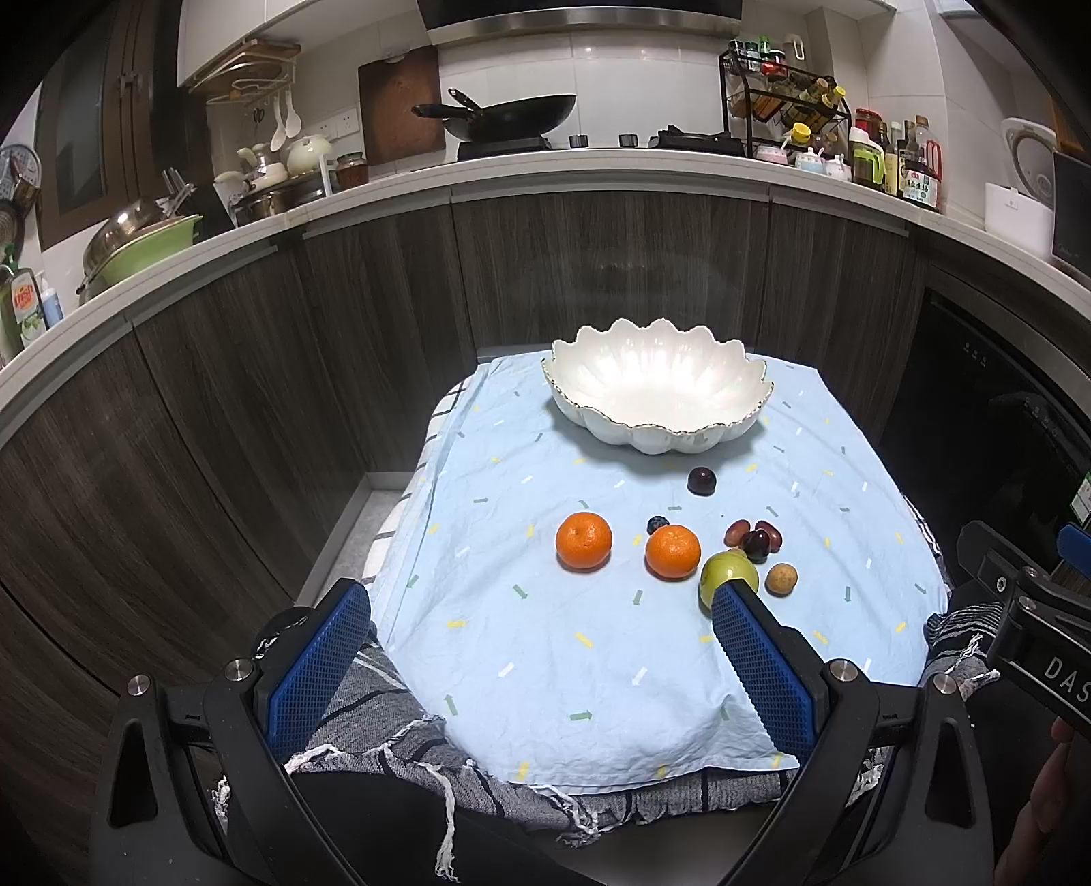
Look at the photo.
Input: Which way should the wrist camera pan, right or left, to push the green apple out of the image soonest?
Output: left
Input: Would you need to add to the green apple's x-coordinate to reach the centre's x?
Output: no
